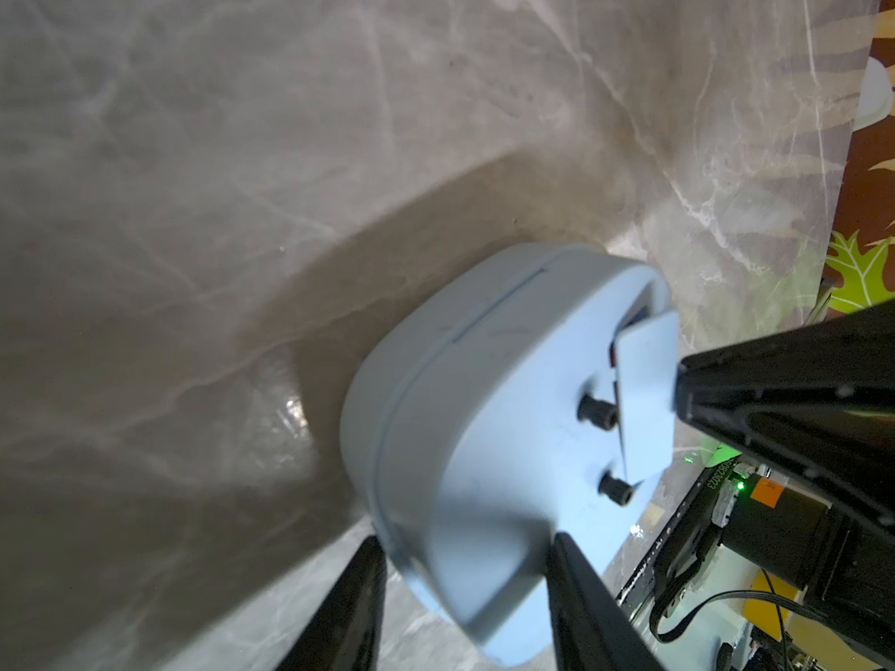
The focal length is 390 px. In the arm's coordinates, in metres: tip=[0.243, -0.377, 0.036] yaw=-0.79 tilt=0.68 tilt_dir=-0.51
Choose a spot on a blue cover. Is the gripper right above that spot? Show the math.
Blue cover: pixel (646, 393)
Spot straight below the gripper: (464, 559)
Error right in the image ≈ 0.047 m
Error up in the image ≈ 0.035 m
Image right, in the arm's axes = (cos(yaw), sin(yaw)) = (cos(-0.79), sin(-0.79)) = (0.704, -0.710)
Image up, in the arm's axes = (-sin(yaw), cos(yaw)) = (0.710, 0.704)
Move = error right × image right + error up × image up = 0.047 × (0.704, -0.710) + 0.035 × (0.710, 0.704) = (0.058, -0.009) m
Target = tip + move = (0.243, -0.377) + (0.058, -0.009) = (0.301, -0.386) m
Distance to move = √(0.058² + (-0.009)²) = 0.059 m
Lined up (within 0.02 m)? 0.059 ≥ 0.02, so no
